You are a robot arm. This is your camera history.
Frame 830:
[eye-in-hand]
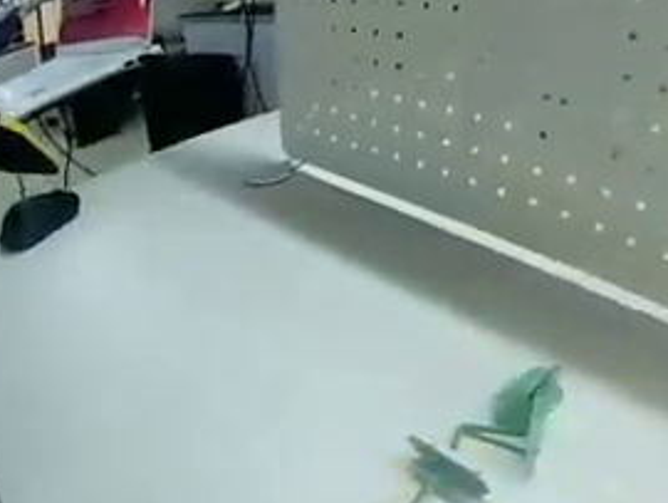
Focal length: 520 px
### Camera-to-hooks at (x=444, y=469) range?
Roughly 22.7 cm from the viewpoint.

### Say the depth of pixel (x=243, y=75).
That's 246.8 cm.

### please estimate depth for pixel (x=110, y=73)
I'd estimate 64.9 cm.

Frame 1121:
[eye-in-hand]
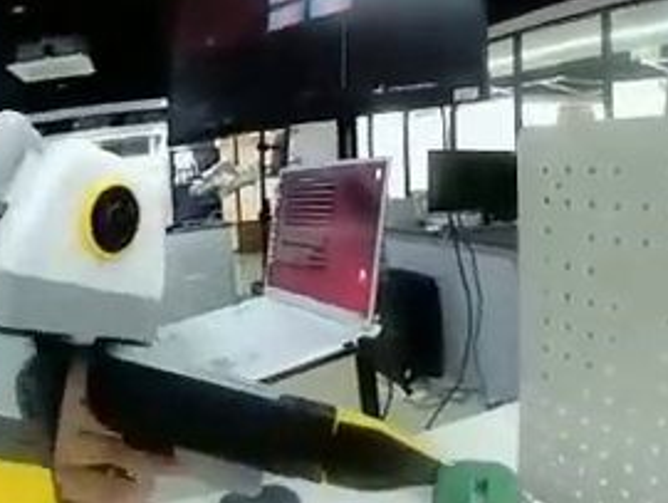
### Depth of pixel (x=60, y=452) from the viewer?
Looks like 17.8 cm.

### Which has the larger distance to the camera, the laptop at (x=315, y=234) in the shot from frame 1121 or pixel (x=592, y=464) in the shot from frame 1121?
It would be the laptop at (x=315, y=234) in the shot from frame 1121.

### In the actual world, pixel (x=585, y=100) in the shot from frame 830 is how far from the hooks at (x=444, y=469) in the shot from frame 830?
roughly 23.2 cm

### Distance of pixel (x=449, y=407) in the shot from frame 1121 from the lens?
The depth is 238.5 cm.

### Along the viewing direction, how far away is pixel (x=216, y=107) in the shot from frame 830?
258.1 cm, roughly.

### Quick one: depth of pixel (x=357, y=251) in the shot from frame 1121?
The camera is 76.7 cm from pixel (x=357, y=251) in the shot from frame 1121.

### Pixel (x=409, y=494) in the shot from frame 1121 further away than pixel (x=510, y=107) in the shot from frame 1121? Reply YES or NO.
NO

